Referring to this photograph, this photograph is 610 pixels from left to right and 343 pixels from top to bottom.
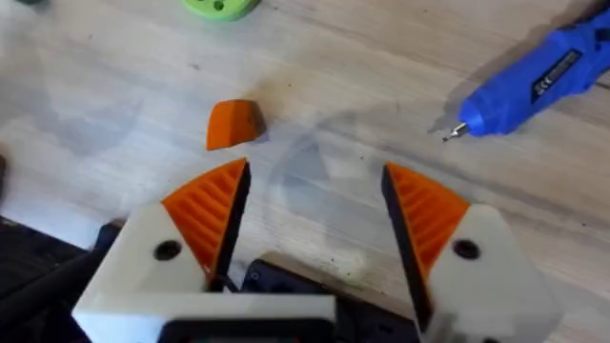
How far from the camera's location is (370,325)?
358 mm

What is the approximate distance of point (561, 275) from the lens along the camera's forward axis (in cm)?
34.0

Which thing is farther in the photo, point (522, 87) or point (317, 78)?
point (317, 78)

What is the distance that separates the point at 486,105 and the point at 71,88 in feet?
1.33

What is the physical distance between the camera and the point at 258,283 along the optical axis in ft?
1.20

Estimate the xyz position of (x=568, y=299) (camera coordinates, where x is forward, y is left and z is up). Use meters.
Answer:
(0.343, -0.255, -0.131)

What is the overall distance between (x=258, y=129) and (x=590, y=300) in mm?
367

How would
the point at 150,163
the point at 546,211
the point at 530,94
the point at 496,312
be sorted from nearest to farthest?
the point at 496,312 < the point at 530,94 < the point at 546,211 < the point at 150,163

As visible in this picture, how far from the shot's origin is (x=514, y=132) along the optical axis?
325 mm

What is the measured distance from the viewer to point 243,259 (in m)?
0.38

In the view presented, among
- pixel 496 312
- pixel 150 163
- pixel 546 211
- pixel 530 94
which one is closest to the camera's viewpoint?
pixel 496 312

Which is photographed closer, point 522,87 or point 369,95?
point 522,87

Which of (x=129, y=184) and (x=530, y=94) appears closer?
(x=530, y=94)

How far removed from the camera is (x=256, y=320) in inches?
4.31

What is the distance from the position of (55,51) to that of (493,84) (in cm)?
42.6

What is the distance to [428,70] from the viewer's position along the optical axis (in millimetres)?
325

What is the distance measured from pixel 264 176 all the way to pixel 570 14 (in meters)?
0.31

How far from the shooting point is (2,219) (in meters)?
0.40

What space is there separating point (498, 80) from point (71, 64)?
1.352 feet

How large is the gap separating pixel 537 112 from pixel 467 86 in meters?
0.06

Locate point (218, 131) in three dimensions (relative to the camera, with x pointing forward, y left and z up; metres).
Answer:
(0.305, 0.079, 0.031)

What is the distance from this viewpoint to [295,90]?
13.43 inches

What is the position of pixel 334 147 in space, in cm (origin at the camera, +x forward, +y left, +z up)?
(34.5, -2.4, 1.9)
